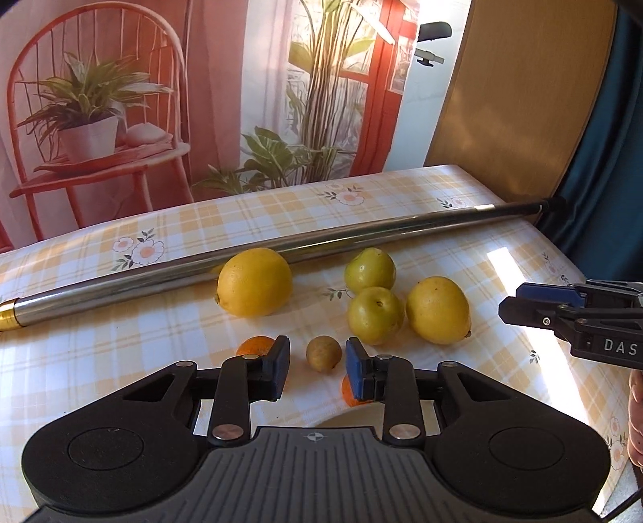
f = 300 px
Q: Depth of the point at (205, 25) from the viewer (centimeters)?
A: Approximately 38.4 centimeters.
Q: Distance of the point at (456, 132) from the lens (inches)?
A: Approximately 21.6 inches.
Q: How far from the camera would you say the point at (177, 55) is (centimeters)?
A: Approximately 40.6 centimeters.
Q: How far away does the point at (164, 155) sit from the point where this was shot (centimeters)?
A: Approximately 54.8 centimeters.
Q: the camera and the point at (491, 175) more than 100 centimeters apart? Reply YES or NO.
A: NO.
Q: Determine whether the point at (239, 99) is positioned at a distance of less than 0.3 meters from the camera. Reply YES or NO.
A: NO.
